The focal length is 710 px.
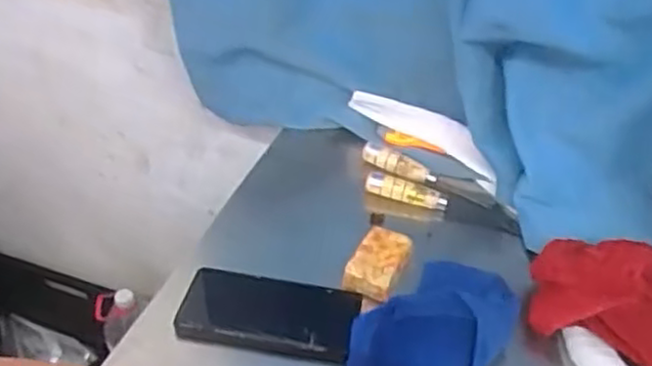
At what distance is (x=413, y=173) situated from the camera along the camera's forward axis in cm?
85.0

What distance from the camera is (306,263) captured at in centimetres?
93.0

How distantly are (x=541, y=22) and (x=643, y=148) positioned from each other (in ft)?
0.561

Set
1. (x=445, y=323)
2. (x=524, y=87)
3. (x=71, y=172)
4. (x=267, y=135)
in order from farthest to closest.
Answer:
(x=71, y=172) → (x=267, y=135) → (x=524, y=87) → (x=445, y=323)

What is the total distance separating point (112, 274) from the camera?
4.861ft

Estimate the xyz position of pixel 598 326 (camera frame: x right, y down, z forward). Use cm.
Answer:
(26.0, 13.8, 66.3)

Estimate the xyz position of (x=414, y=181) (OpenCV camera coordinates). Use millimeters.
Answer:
(106, -2, 845)

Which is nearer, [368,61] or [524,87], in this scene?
[524,87]

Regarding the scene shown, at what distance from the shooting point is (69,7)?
1.108 m

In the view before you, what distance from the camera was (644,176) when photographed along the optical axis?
725 millimetres

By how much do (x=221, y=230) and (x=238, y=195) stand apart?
0.051 metres

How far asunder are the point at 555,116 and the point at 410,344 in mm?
292

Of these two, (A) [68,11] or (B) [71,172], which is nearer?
(A) [68,11]

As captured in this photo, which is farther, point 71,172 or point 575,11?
point 71,172

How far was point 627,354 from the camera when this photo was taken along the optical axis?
0.652m

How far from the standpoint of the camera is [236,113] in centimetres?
97.9

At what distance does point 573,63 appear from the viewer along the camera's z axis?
71.3 cm

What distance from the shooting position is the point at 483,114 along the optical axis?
80.4 cm

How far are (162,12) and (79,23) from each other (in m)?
0.147

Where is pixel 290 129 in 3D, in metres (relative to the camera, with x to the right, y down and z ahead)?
(-0.046, -0.072, 0.955)

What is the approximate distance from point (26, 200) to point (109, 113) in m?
0.354

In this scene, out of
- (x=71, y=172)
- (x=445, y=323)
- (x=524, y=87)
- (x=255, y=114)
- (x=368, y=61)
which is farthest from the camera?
(x=71, y=172)

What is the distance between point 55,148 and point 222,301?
759 mm
